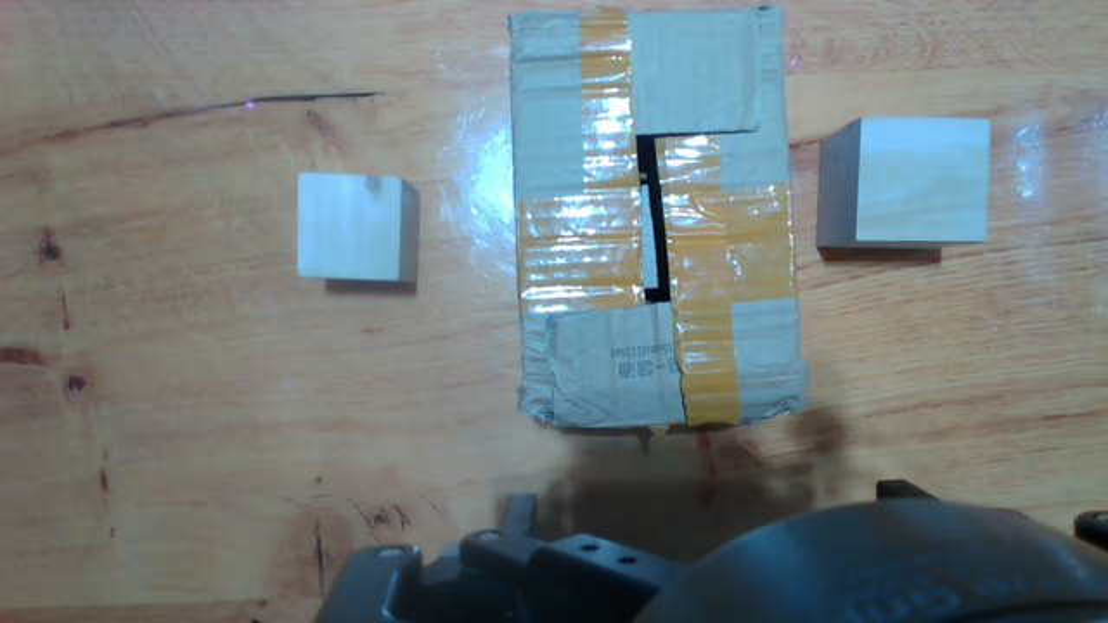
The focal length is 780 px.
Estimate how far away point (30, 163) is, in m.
0.422
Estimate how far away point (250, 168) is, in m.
0.423
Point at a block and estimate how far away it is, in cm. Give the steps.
Location: (902, 163)
Endpoints: (903, 118), (903, 248)
Apparent size = 248 - 118 = 130 px
Real size ~ 6.0 cm
Depth = focal length * real size / apparent size = 780 * 6.0 / 130 = 36.0 cm
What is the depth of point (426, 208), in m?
0.424
